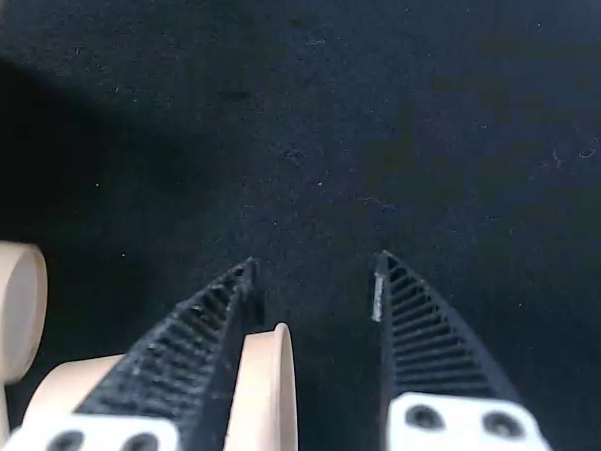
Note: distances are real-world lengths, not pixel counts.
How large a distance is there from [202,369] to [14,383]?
0.517ft

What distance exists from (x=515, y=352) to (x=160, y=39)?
269 millimetres

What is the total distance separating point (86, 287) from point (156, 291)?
3.4 cm

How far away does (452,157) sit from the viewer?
267 millimetres

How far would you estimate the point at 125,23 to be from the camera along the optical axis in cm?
28.6

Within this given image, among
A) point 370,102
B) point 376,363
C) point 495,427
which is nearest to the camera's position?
point 495,427

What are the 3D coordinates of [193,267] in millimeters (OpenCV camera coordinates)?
(-54, 21, 228)

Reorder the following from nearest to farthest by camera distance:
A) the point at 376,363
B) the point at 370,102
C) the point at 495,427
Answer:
1. the point at 495,427
2. the point at 376,363
3. the point at 370,102

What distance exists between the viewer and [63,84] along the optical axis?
0.872ft

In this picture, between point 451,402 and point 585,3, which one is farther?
point 585,3

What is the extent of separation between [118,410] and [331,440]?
0.141 meters

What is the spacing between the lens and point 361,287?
23.0 centimetres

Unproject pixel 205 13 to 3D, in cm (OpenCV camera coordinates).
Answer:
(-6.2, -13.9, 29.5)

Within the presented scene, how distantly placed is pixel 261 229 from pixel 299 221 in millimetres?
21

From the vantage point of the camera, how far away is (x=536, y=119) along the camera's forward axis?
28.3 cm

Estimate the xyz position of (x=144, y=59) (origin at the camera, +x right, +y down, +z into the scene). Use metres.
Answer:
(-0.096, -0.102, 0.276)

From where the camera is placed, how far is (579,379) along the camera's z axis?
8.70 inches

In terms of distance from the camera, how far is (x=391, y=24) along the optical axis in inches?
12.01

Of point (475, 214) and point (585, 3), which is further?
point (585, 3)

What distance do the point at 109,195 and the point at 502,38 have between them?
0.892 ft

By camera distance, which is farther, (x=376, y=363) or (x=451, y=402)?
(x=376, y=363)

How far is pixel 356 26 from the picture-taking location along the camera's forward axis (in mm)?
302

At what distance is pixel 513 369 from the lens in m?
0.220
